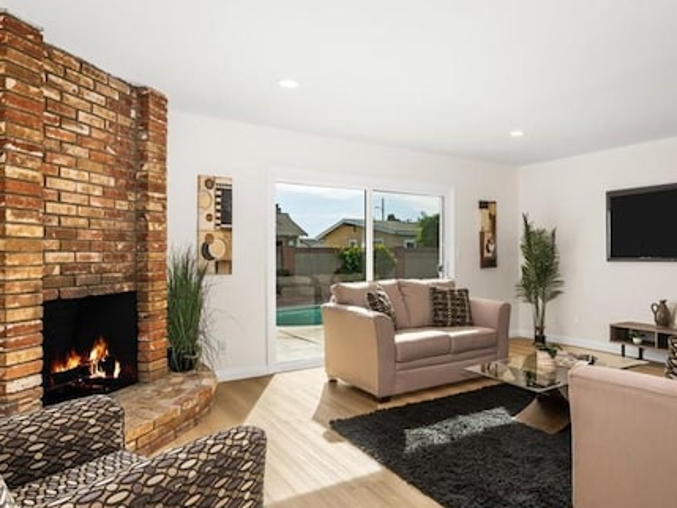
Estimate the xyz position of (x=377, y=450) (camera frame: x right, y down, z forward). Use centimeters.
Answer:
(23, 112, 276)

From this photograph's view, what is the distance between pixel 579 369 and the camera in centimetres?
181

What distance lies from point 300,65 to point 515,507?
8.85 ft

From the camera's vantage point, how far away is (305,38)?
268 cm

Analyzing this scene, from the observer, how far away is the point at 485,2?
222 centimetres

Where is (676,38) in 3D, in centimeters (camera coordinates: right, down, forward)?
(184, -118, 250)

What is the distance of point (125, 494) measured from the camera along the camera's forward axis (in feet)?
3.82

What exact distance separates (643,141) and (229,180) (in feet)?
13.7

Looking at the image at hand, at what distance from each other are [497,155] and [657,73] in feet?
8.88

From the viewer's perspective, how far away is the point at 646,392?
1590 millimetres

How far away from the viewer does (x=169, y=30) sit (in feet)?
8.79

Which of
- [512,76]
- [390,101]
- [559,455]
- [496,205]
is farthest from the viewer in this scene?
[496,205]

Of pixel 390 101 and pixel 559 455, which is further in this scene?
pixel 390 101

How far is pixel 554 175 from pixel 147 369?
4978mm

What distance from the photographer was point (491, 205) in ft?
20.2

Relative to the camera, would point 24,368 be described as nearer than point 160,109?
Yes

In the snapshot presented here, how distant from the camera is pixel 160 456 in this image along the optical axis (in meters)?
1.31

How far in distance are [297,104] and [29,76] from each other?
178 centimetres

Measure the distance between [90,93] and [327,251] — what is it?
2575 millimetres

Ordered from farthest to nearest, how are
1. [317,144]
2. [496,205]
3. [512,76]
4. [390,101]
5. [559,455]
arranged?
[496,205]
[317,144]
[390,101]
[512,76]
[559,455]

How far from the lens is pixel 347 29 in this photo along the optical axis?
8.37 feet

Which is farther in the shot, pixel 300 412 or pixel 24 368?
pixel 300 412

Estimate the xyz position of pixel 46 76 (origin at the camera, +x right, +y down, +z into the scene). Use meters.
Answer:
(-1.62, -1.00, 2.91)
